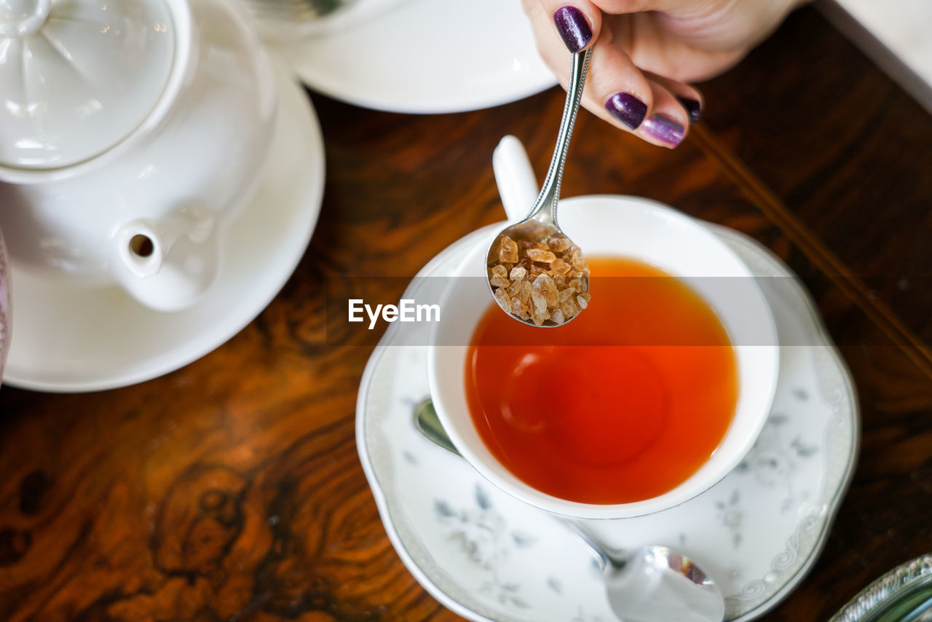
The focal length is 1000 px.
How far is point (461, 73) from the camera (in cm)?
32.3
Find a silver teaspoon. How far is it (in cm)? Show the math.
Position in the image: (545, 213)
Edge pixels: (522, 320), (581, 54)
Size in pixels = √((581 − 522)² + (320 − 54)²) = 272 px
Physical size ≈ 7.4 cm
Depth = focal length × physical size / size in pixels = 1000 × 7.4 / 272 = 27.2 cm
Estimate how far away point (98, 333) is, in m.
0.30
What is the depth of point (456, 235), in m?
0.32
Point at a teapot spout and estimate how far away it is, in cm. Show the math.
Position in the image: (168, 260)
Edge pixels: (115, 275), (217, 245)
Size in pixels = √((217 − 115)² + (275 − 245)²) = 106 px
Physical size ≈ 2.9 cm
Depth = focal length × physical size / size in pixels = 1000 × 2.9 / 106 = 27.4 cm
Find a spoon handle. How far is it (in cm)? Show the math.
Position in the image: (562, 143)
Edge pixels: (543, 223), (590, 47)
Size in pixels = √((590 − 543)² + (223 − 47)²) = 182 px
Physical size ≈ 4.9 cm
Depth = focal length × physical size / size in pixels = 1000 × 4.9 / 182 = 26.9 cm
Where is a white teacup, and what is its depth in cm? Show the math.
Position in the image: (646, 246)
Edge pixels: (442, 313), (775, 339)
Size in pixels = √((775 − 442)² + (339 − 313)²) = 334 px
Physical size ≈ 9.2 cm
Depth = focal length × physical size / size in pixels = 1000 × 9.2 / 334 = 27.5 cm
